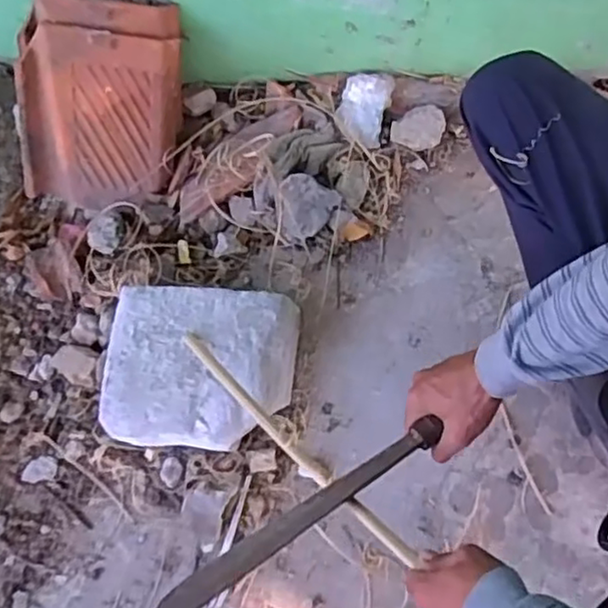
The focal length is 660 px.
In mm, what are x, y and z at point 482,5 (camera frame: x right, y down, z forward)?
(245, -413, 814)

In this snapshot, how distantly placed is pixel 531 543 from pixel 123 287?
2.056ft

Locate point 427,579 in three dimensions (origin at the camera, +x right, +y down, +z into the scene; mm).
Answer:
(102, 204, 545)

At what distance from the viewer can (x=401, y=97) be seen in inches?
39.12

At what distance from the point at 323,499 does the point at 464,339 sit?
0.355 meters

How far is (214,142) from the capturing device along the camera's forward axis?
105.1 cm

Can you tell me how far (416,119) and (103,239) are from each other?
1.664ft

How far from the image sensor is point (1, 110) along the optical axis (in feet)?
3.533

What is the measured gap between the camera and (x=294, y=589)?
2.987ft

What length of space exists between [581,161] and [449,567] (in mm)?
359

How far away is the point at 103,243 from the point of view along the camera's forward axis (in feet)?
3.431

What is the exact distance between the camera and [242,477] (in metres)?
0.933

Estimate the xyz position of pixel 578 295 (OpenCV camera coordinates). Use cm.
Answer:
(23.9, -1.0, 54.0)

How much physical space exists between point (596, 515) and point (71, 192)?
87.4cm

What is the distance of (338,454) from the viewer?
94.1cm

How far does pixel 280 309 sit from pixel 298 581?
0.336 m

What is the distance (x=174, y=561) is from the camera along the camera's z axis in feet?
3.109

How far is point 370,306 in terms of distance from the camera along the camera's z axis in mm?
973
